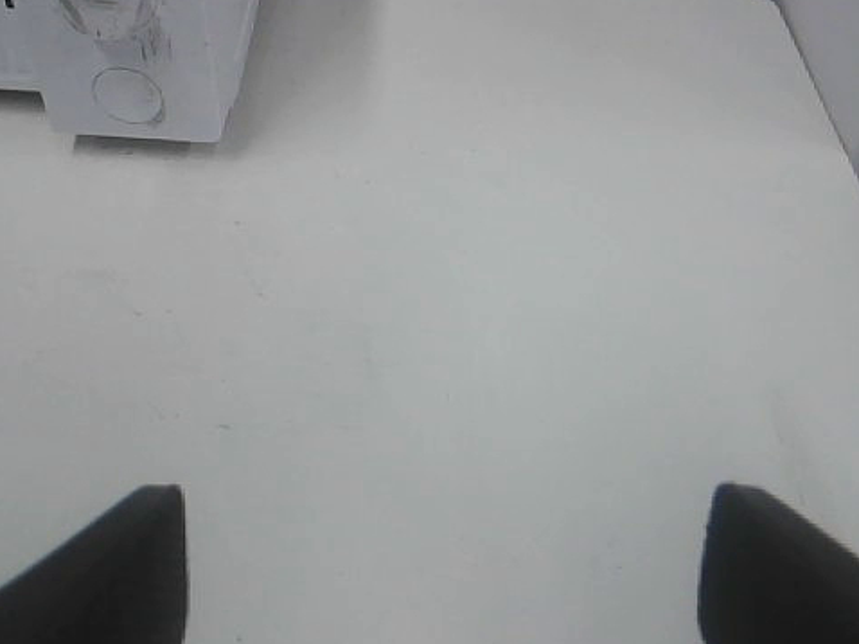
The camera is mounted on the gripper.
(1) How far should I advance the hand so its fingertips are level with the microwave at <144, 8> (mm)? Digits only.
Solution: 368
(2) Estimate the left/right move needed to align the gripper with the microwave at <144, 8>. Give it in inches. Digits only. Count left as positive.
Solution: 5.5
